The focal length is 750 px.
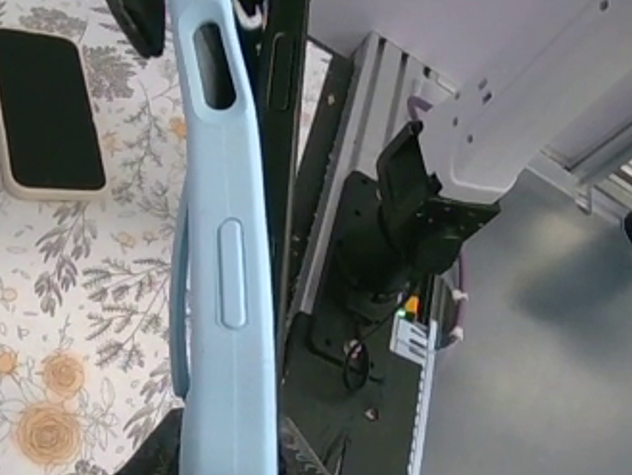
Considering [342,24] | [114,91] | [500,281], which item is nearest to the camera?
[114,91]

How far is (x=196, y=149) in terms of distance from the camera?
0.418 feet

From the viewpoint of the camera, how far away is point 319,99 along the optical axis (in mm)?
758

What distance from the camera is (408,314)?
2.147 ft

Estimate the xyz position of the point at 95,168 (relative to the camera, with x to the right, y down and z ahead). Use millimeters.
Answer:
(-164, -51, 551)

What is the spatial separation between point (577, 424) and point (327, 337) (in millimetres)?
270

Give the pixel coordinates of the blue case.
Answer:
(229, 249)

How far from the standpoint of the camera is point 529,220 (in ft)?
2.696

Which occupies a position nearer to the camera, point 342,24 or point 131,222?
point 131,222

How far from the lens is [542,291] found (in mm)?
771

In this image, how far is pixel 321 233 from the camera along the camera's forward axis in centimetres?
64.7

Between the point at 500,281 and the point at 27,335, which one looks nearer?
the point at 27,335

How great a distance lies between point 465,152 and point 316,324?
176 mm

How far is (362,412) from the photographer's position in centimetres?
57.0

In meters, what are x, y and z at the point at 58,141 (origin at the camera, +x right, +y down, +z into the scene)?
(-0.189, -0.070, 0.545)

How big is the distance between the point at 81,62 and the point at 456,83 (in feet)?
1.463

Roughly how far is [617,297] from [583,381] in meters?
0.142

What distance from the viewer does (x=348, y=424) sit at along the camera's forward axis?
0.559 metres
